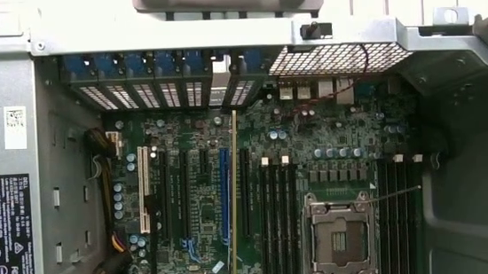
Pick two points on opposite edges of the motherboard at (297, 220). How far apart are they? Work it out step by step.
True size ≈ 31.4 cm
Edges: (120, 228), (421, 216)
Size in the image = √((421 − 120)² + (228 − 216)²) = 301 px
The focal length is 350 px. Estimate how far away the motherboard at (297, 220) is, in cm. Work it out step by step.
Distance from the camera = focal length × true size / size in the image = 350 × 31.4 / 301 = 36.5 cm
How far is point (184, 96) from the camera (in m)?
0.306
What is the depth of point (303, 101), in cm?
35.4
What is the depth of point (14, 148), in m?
0.212
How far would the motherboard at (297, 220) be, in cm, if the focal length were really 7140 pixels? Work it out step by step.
Distance from the camera = focal length × true size / size in the image = 7140 × 31.4 / 301 = 744.8 cm
